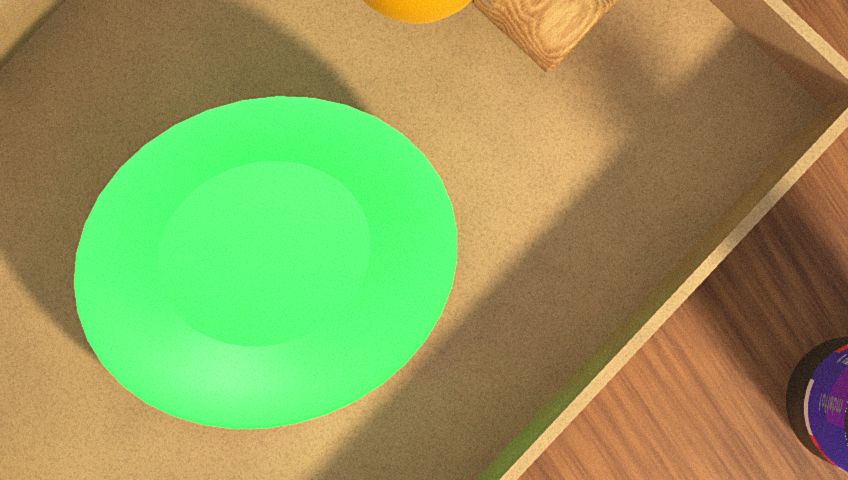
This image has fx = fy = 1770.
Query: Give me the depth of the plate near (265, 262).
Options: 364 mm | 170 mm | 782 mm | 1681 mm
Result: 782 mm
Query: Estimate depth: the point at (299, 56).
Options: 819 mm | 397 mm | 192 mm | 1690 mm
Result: 819 mm
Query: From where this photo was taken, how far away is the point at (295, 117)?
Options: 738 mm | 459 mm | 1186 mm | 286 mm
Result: 738 mm
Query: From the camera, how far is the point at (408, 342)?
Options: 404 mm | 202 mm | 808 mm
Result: 808 mm
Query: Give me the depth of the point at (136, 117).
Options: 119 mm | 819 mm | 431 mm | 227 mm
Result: 819 mm
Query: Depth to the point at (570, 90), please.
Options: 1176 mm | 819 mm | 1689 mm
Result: 819 mm
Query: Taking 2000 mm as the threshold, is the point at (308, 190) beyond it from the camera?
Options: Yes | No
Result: No
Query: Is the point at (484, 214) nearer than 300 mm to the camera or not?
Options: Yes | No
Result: No
